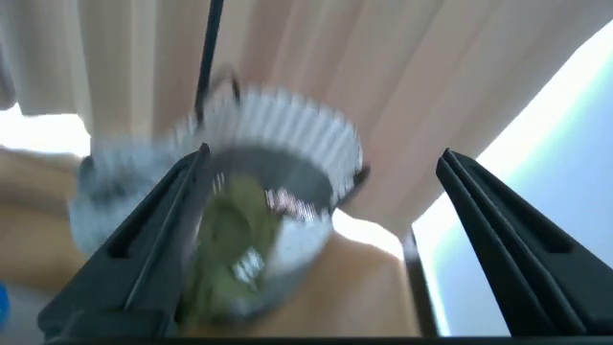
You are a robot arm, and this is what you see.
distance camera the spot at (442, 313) I'd say 92.8 centimetres.
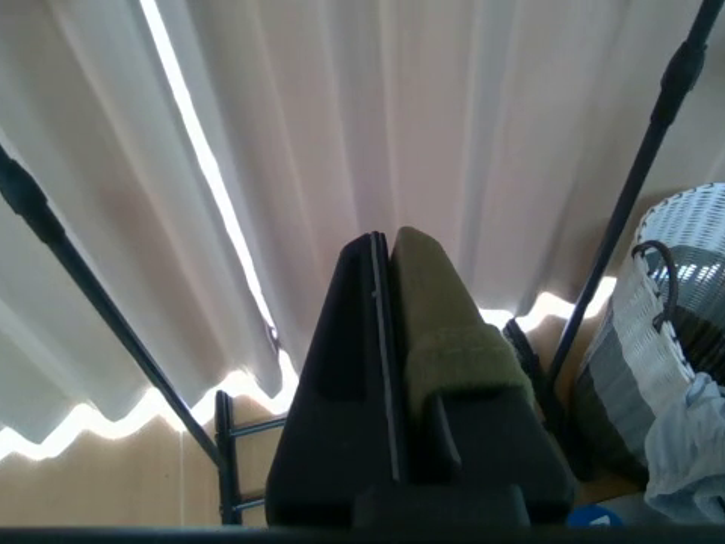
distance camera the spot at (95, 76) I'd say 61.8 centimetres.
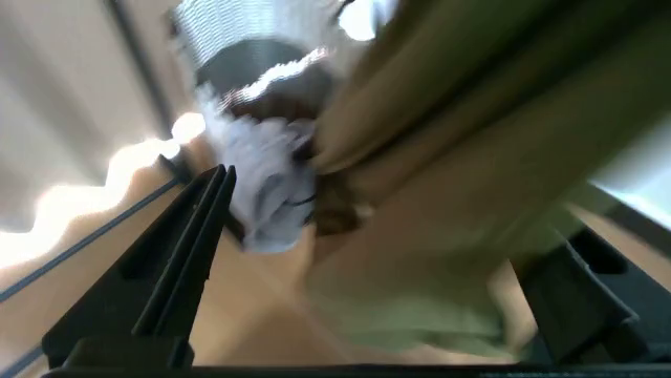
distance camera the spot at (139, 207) I'd say 91.3 centimetres.
